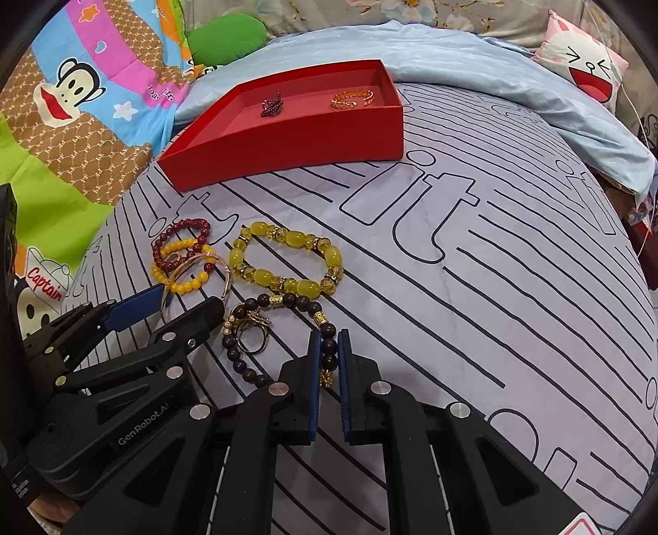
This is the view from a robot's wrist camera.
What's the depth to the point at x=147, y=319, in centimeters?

roughly 15.9 cm

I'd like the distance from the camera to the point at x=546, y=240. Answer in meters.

roughly 0.131 m

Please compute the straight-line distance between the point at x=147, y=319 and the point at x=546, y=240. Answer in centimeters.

roughly 30.3 cm

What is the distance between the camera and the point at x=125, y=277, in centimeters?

roughly 19.1 cm

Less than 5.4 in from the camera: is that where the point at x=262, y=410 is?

yes

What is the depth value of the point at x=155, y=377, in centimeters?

roughly 7.2 cm

